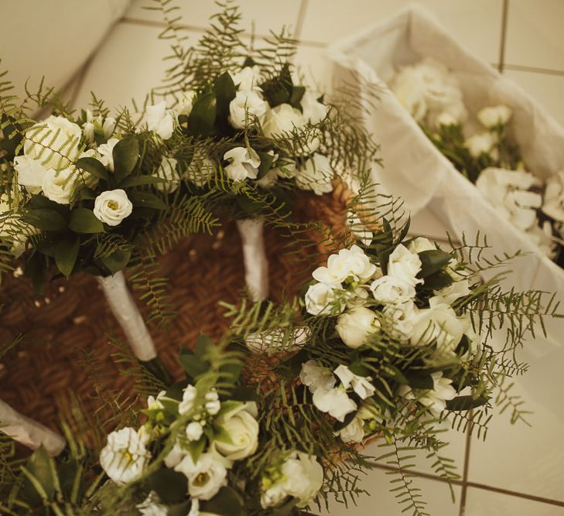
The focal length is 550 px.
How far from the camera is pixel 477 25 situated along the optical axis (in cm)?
125

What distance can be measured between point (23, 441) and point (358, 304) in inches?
19.0

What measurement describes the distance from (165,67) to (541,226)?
32.4 inches

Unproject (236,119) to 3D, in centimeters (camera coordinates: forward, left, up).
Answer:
(66, 5, 17)

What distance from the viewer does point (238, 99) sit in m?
0.65

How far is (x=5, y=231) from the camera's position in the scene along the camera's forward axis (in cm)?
60

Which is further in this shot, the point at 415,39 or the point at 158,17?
the point at 158,17

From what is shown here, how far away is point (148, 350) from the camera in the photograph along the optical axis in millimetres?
809

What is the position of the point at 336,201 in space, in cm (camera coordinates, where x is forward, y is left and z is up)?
(83, -8, 9)

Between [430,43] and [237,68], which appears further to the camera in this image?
[430,43]

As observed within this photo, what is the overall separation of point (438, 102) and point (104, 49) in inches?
29.4

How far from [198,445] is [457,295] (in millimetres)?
296

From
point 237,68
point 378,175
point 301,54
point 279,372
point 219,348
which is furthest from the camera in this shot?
point 301,54

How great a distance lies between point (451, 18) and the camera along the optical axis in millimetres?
1260

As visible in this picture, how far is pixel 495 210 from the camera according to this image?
33.3 inches

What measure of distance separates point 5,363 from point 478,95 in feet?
3.08

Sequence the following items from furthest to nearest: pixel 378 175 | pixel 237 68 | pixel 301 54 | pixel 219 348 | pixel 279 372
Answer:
pixel 301 54 → pixel 378 175 → pixel 237 68 → pixel 279 372 → pixel 219 348

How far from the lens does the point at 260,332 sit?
51cm

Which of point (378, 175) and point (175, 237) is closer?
point (175, 237)

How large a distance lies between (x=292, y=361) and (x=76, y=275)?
471 millimetres

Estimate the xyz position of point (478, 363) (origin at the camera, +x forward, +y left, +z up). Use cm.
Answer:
(54, -19, -10)

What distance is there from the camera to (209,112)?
25.7 inches

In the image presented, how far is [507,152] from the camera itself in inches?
39.6
